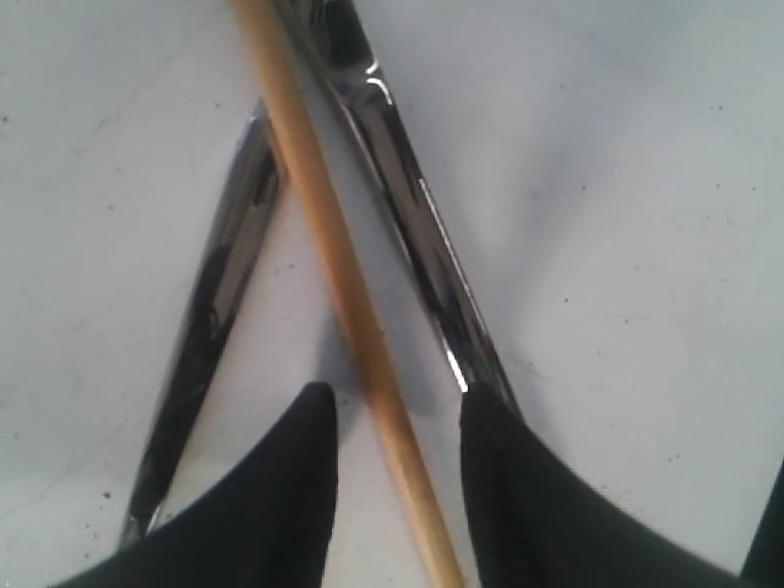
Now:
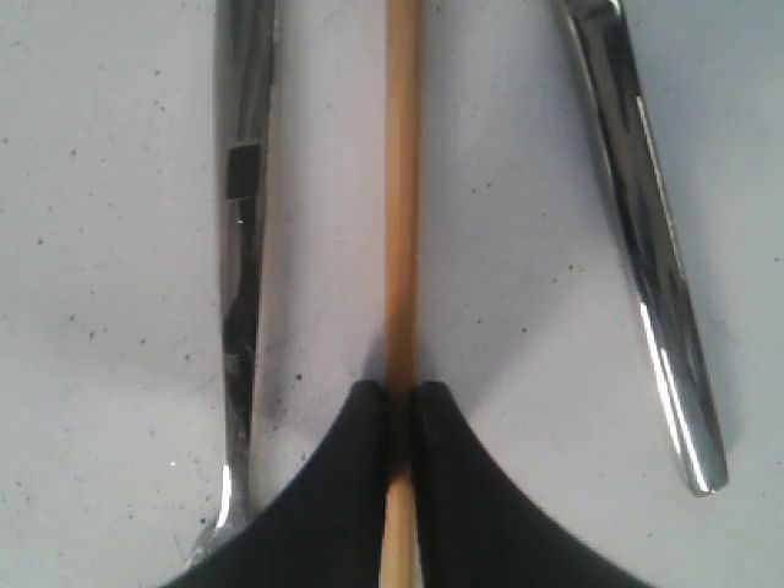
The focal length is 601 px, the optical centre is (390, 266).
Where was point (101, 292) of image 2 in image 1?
out of view
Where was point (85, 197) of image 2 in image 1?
out of view
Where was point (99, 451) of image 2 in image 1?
out of view
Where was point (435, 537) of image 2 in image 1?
on the gripper
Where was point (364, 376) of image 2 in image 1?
moved
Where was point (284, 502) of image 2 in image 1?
on the gripper
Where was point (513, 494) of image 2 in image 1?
on the gripper
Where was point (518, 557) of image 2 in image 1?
on the gripper
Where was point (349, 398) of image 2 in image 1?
on the gripper
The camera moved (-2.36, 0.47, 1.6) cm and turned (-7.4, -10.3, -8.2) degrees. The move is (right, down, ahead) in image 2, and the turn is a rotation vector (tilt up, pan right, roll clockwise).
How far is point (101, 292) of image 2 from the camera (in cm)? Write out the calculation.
In image 1: out of view, so can't triangulate
Depth by eye ~ 9.8 cm
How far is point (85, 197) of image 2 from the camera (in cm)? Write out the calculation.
In image 1: out of view, so can't triangulate
Depth by eye ~ 9.5 cm
